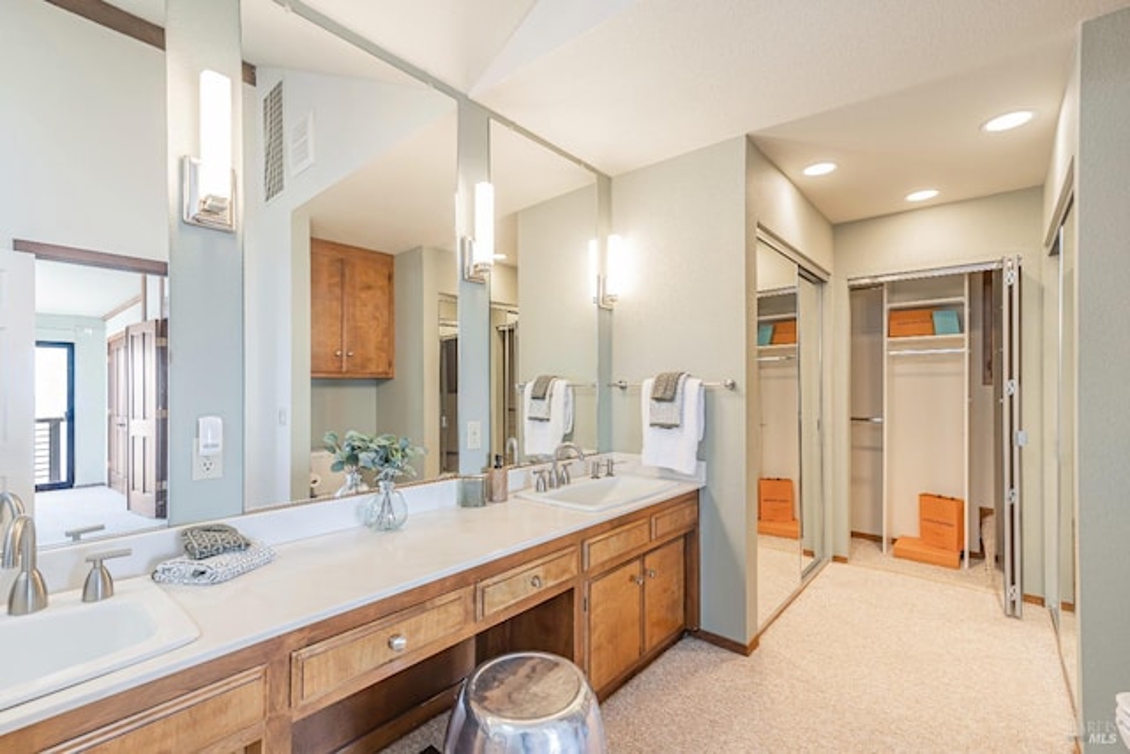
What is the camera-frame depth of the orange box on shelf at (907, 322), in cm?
387.7
